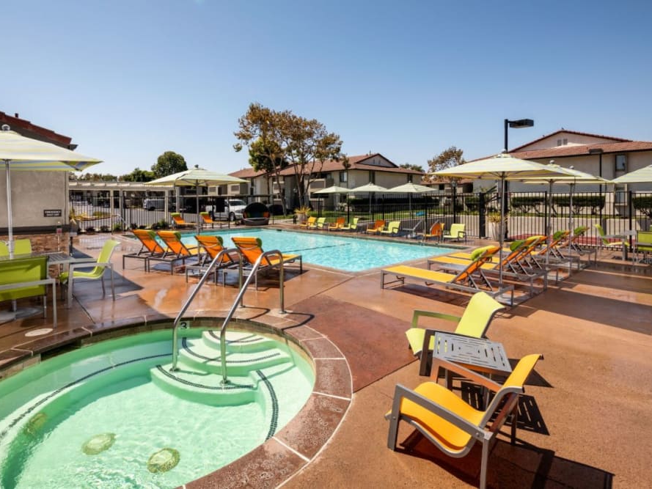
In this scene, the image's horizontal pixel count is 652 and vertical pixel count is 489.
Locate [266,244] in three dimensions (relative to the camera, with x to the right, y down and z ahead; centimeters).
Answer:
(-277, 0, 1671)

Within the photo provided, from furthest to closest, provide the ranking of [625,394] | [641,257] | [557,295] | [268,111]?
1. [268,111]
2. [641,257]
3. [557,295]
4. [625,394]

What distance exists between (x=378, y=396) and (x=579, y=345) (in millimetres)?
2845

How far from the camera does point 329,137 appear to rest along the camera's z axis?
101ft

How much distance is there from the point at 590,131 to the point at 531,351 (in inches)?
1672

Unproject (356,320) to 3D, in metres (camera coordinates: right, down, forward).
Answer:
(0.42, 1.09, 5.22)

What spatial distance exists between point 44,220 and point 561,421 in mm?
9096

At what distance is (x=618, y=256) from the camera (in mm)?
11212

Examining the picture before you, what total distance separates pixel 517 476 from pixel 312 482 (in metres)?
1.26

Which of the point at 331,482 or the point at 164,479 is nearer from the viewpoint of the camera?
the point at 331,482

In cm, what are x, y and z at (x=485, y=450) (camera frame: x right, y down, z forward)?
(88, 114, 204)

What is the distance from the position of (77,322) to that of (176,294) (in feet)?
5.96

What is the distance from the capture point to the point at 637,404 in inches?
125

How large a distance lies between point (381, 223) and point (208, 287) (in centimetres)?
1132

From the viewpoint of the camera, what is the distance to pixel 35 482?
266 cm

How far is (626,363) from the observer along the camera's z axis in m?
3.99

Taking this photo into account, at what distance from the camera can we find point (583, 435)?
2729mm

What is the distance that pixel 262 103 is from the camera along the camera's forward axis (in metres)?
29.8

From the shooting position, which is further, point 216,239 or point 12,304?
point 216,239

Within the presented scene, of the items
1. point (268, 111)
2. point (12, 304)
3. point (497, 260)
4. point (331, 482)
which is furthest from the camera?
point (268, 111)

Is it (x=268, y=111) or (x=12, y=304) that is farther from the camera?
(x=268, y=111)

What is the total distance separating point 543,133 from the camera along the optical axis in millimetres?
40168

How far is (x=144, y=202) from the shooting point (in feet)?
133
